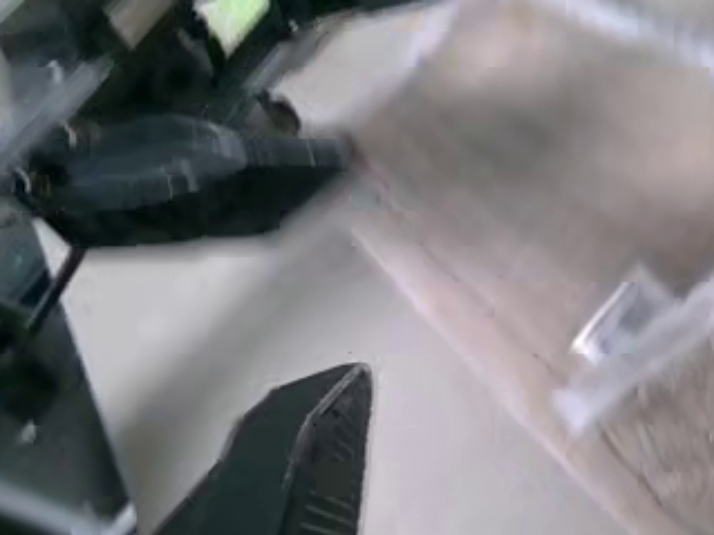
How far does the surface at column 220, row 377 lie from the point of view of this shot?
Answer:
Its depth is about 31.6 cm.
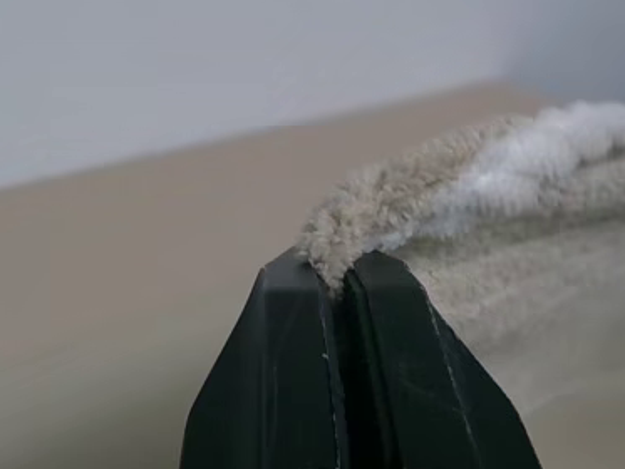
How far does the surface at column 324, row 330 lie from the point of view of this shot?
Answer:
Its depth is about 7.3 cm.
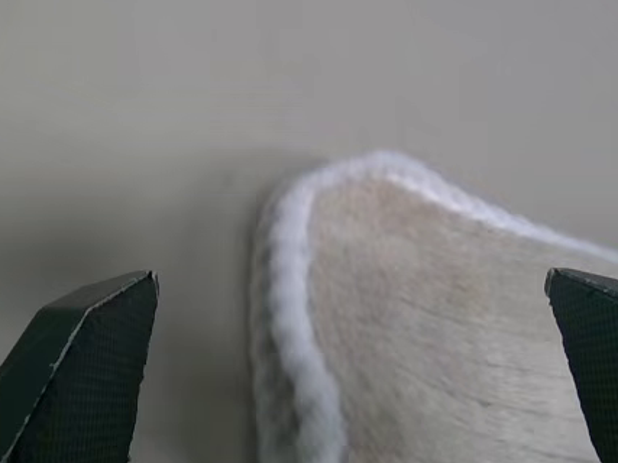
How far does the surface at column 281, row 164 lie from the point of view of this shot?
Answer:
Its depth is about 17.9 cm.
